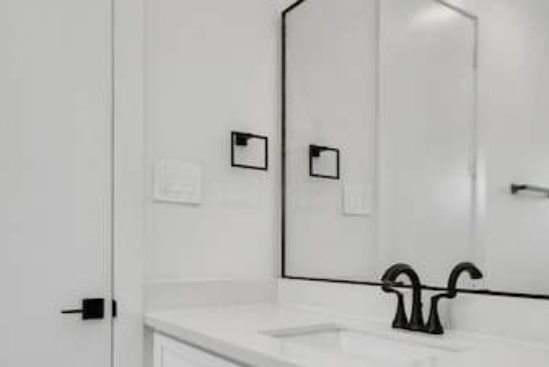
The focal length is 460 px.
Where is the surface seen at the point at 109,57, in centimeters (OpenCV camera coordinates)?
(-50, -37, 147)

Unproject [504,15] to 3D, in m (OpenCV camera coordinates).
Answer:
(0.55, -0.39, 1.18)

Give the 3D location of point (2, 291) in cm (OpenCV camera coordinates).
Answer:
(-74, 29, 122)

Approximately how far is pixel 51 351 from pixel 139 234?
0.42m

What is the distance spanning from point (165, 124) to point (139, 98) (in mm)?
121

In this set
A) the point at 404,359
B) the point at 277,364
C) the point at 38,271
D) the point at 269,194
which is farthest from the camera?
the point at 269,194

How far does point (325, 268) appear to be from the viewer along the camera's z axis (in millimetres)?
1582

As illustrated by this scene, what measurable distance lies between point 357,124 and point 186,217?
2.12ft

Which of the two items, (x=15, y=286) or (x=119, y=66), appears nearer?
(x=15, y=286)

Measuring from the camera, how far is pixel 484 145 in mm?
1171

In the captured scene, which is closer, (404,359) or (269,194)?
(404,359)

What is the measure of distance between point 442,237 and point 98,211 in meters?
0.99

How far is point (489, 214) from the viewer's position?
1143 mm

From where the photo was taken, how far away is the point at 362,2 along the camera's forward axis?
1.59m

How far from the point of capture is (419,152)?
1.36 m

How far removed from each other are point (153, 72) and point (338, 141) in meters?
0.65

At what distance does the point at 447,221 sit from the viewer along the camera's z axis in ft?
4.08

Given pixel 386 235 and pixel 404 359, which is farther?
pixel 386 235

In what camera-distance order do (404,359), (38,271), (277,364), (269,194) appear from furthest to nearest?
1. (269,194)
2. (38,271)
3. (404,359)
4. (277,364)

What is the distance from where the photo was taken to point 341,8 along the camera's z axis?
1.66m

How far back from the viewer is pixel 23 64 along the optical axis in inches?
52.7

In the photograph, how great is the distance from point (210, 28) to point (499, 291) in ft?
4.15

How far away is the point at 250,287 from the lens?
1636 mm
